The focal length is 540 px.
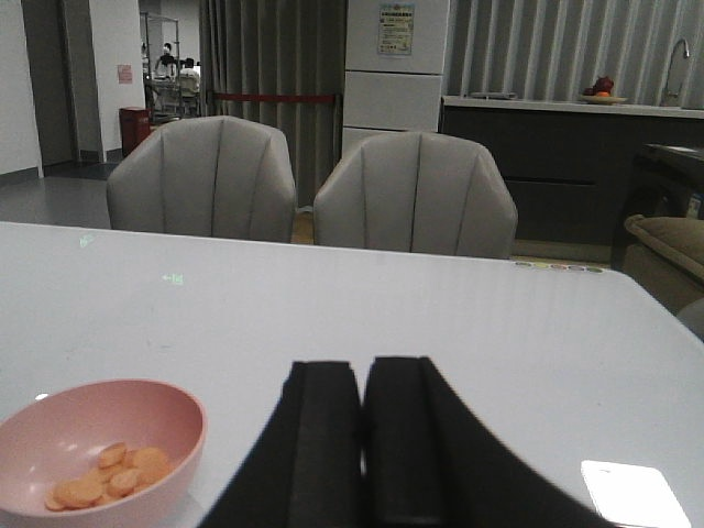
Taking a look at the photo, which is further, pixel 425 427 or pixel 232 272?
pixel 232 272

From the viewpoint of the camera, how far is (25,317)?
2.076ft

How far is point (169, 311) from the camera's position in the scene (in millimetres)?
662

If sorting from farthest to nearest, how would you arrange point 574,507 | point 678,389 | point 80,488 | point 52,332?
point 52,332 > point 678,389 > point 80,488 > point 574,507

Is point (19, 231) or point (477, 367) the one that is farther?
point (19, 231)

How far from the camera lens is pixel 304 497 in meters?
0.072

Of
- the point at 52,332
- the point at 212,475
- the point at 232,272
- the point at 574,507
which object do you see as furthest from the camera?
the point at 232,272

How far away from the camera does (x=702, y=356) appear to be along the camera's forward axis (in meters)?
0.611

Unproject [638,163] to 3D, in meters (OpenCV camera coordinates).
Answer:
(0.985, -0.298, 1.857)

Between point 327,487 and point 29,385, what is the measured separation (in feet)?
1.710

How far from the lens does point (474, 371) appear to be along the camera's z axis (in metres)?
0.558

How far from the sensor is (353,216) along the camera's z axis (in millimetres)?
1276

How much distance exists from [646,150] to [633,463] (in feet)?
5.506

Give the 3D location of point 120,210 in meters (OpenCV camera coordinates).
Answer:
(-0.550, -0.097, 1.312)

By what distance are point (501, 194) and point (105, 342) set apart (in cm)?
87.6

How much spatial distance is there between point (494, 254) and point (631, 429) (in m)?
0.731

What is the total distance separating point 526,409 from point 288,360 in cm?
23.7

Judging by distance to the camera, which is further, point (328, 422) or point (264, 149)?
point (264, 149)

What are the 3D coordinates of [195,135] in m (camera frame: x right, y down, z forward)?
(-0.392, -0.294, 1.386)

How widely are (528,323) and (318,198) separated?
2.184 ft

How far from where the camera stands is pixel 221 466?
0.409 metres

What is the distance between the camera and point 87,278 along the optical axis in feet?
2.466

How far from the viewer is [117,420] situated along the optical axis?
0.410 metres
